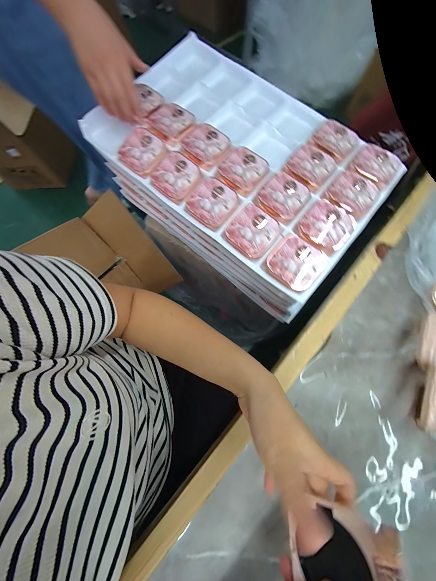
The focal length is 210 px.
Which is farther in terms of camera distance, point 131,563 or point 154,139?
point 154,139

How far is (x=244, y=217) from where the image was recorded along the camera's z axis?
0.36 m

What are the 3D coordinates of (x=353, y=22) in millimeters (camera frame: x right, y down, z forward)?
(738, -1451, 1189)

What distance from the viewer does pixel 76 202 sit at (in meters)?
1.33

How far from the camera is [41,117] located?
92.4 cm

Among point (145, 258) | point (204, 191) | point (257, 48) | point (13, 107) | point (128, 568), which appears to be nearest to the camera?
point (128, 568)

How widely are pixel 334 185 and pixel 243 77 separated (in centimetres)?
31.5

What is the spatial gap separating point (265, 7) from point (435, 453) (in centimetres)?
191.5

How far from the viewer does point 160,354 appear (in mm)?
285

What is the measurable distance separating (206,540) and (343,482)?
20.6cm

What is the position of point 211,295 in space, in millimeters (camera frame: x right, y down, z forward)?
(-22, 20, 732)

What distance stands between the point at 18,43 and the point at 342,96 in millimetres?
1669

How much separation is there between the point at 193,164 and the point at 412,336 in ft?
1.54

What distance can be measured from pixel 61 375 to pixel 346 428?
36.1 centimetres

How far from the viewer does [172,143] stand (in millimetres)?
413

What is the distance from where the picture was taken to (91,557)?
7.12 inches

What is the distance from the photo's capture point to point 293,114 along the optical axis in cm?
46.0

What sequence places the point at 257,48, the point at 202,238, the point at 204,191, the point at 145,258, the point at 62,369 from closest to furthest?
1. the point at 62,369
2. the point at 204,191
3. the point at 202,238
4. the point at 145,258
5. the point at 257,48

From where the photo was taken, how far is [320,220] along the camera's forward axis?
0.36 metres

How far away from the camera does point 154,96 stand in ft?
1.42

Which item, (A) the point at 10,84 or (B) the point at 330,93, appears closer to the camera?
(A) the point at 10,84

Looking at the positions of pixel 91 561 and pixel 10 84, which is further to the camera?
pixel 10 84

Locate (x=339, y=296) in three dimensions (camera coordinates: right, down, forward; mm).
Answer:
(192, 10, 335)
